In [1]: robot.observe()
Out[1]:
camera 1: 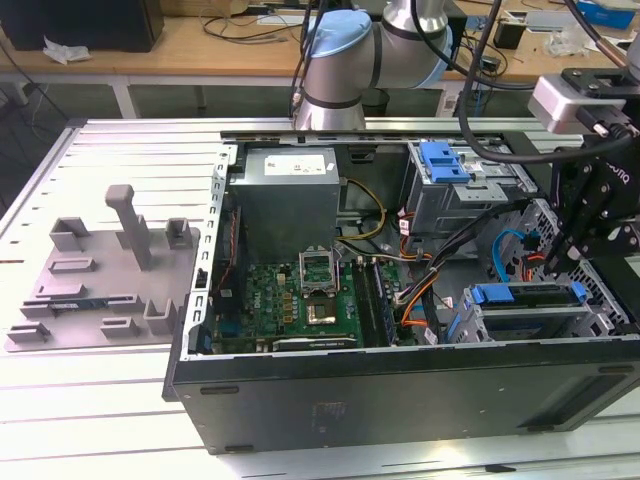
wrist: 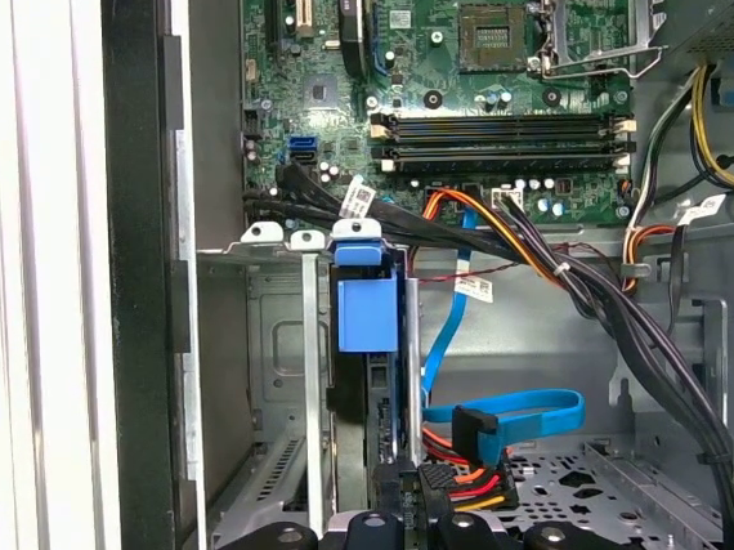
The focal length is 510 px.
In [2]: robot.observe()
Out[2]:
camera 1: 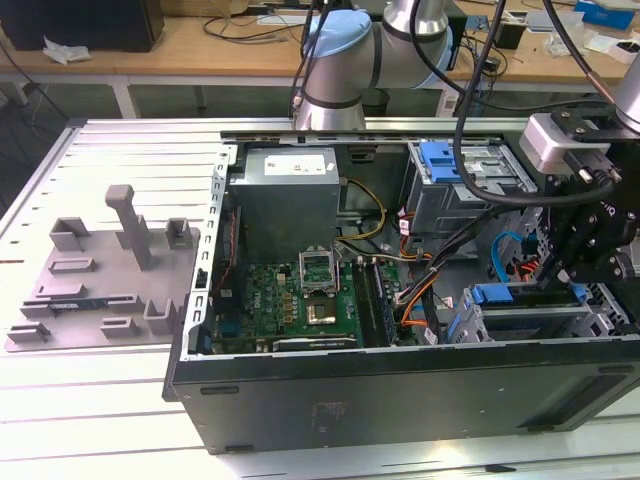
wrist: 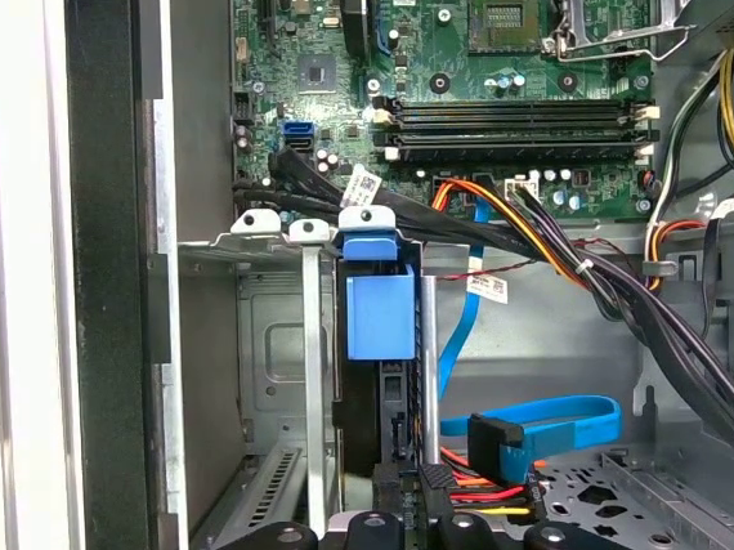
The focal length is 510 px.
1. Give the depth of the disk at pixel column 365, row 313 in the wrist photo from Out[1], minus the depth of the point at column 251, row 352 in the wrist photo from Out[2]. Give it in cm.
-12.6 centimetres
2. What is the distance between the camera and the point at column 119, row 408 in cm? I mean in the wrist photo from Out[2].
approx. 14.3 centimetres
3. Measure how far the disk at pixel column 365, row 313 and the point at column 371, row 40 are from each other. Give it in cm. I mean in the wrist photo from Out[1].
approx. 18.0 centimetres
